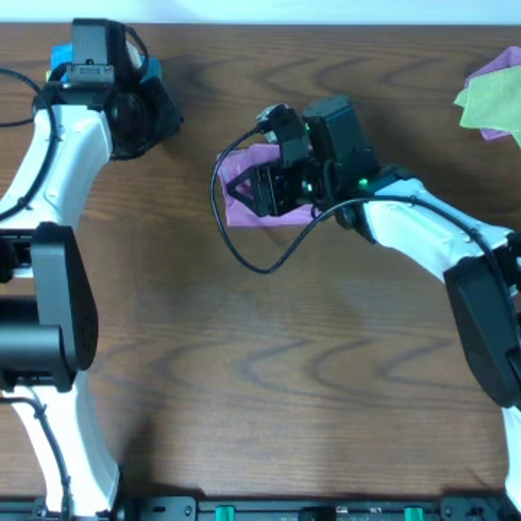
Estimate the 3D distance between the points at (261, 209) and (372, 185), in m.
0.183
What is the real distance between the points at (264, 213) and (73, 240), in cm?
35.2
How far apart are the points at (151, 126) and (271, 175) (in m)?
0.161
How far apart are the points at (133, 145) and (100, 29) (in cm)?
17.2
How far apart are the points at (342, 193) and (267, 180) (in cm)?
12.0
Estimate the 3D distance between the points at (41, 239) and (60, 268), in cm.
2.6
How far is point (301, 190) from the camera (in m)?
0.804
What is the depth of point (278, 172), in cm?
81.2
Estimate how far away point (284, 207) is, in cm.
82.5
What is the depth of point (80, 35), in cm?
69.8
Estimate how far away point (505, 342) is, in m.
0.512
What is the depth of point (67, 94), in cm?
65.3
